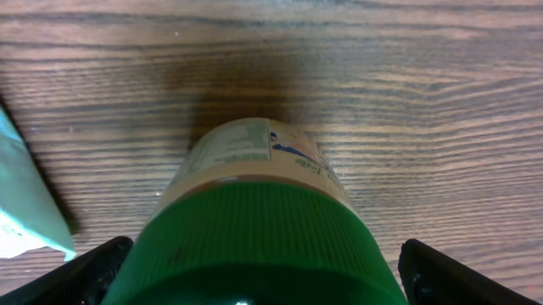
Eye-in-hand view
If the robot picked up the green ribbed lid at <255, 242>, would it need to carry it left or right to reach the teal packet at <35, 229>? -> left
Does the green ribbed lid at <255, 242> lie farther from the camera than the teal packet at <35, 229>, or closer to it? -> closer
